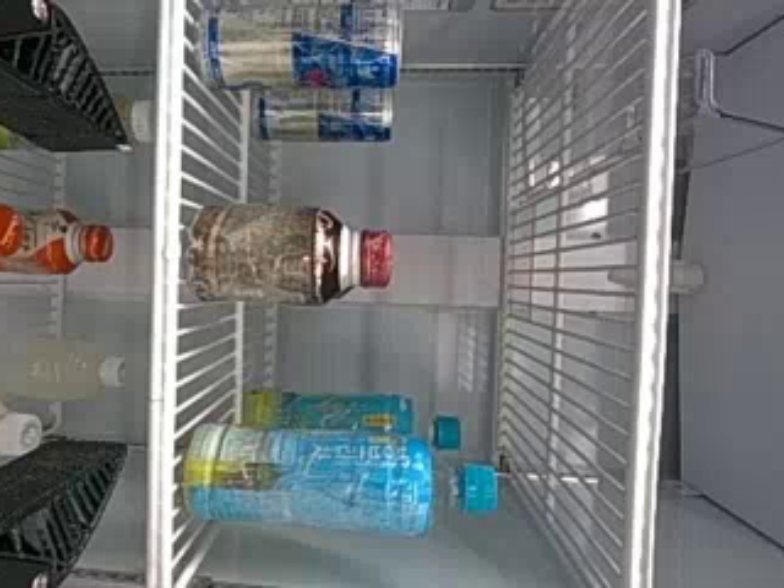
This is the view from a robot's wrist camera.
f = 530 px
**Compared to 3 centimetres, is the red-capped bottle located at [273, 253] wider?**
yes

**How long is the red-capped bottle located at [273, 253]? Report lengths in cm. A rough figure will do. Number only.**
13

